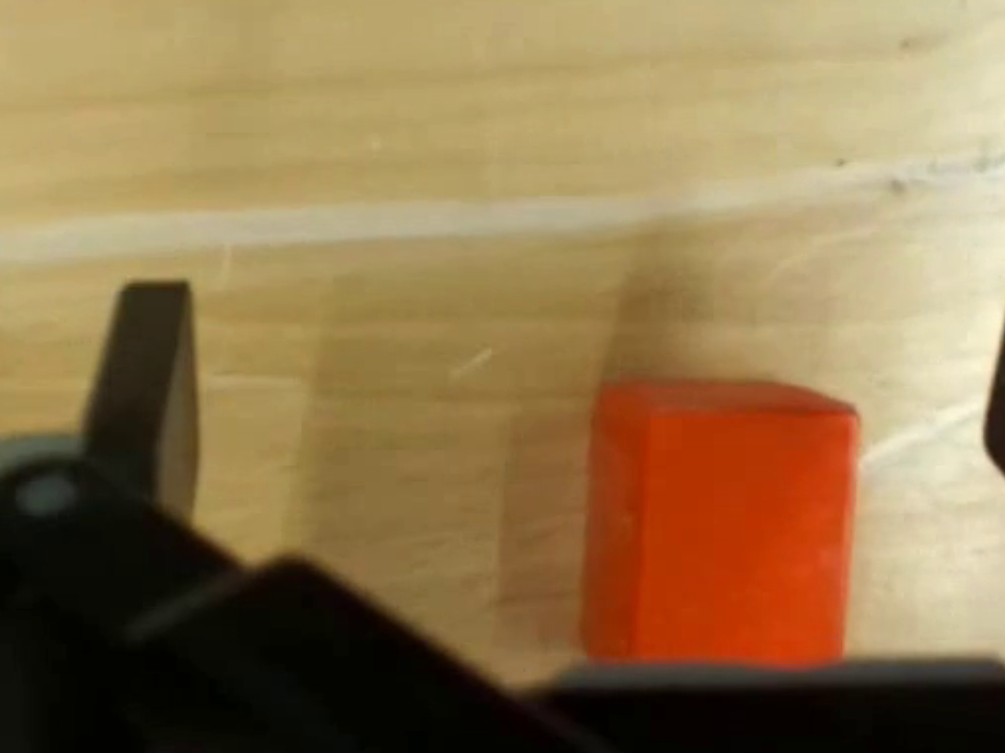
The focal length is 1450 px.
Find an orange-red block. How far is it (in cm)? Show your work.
Location: (722, 522)
Endpoints: (588, 516), (853, 528)
Size in pixels = √((853 - 588)² + (528 - 516)²) = 265 px
Actual size ≈ 3.2 cm
Depth = focal length × actual size / size in pixels = 1450 × 3.2 / 265 = 17.5 cm
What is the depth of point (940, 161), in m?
0.196
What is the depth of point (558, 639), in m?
0.194
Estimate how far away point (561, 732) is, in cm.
7.8
